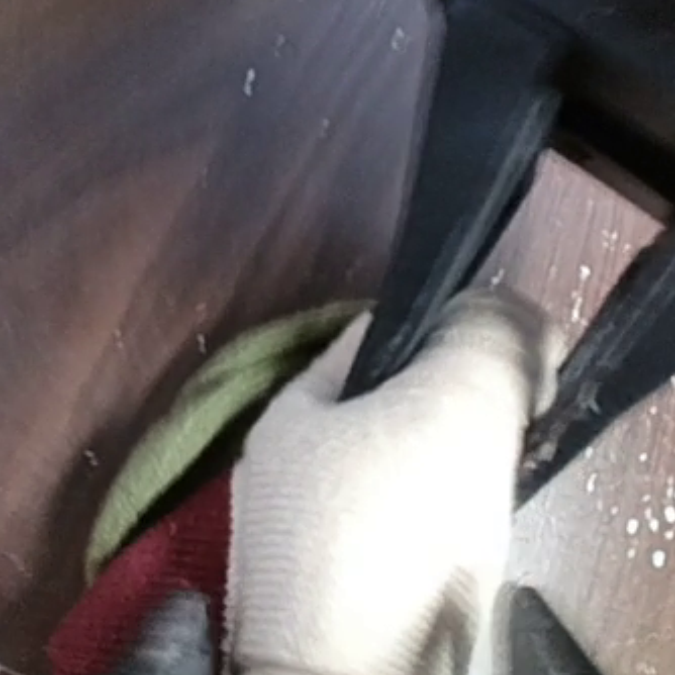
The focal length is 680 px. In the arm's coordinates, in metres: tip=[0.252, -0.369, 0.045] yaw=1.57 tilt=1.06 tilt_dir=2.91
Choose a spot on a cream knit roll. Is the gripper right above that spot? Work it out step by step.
Cream knit roll: pixel (370, 516)
Going straight down, the gripper lands at: (356, 618)
Offset right in the image: about -0.001 m
Offset up in the image: about 0.015 m
Image right, in the arm's axes = (cos(yaw), sin(yaw)) = (cos(1.57), sin(1.57)) = (0.001, 1.000)
Image up, in the arm's axes = (-sin(yaw), cos(yaw)) = (-1.000, 0.001)
Move = offset right * image right + offset up * image up = -0.001 * (0.001, 1.000) + 0.015 * (-1.000, 0.001) = (-0.015, -0.001) m
Goal = tip + move = (0.252, -0.369) + (-0.015, -0.001) = (0.237, -0.370) m
Length of the move = sqrt((-0.015)^2 + (-0.001)^2) = 0.015 m
Lined up (within 0.02 m)? 0.015 < 0.02, so yes
